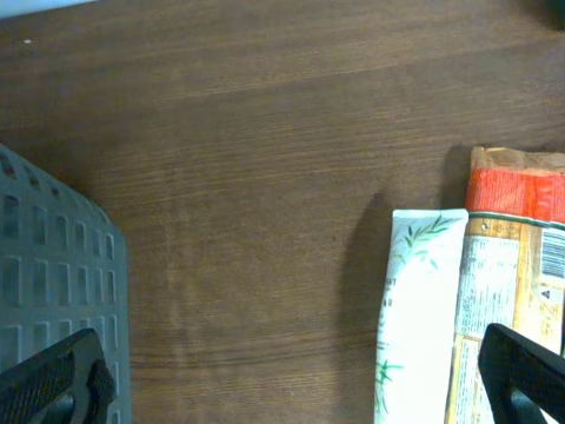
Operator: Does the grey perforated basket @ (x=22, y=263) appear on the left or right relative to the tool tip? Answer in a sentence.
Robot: To center on the grey perforated basket, the arm must translate left.
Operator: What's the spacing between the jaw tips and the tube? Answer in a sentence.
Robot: From the fingertips, the distance to the tube comes to 0.228 m.
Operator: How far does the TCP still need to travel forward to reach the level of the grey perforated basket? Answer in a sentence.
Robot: Projected onto the approach axis, the distance from the fingertips to the grey perforated basket comes to 0.109 m.
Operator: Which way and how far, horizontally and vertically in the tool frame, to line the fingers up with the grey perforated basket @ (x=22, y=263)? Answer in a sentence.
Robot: The alignment correction needed for the grey perforated basket @ (x=22, y=263) in gripper coordinates is 0.154 m left and 0.048 m down.
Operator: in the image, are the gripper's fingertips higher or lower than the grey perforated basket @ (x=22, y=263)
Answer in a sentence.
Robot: The gripper's fingertips are lower in the image.
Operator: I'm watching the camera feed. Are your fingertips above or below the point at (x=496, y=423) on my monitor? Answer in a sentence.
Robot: The fingertips appear above the point at (x=496, y=423) in the picture.
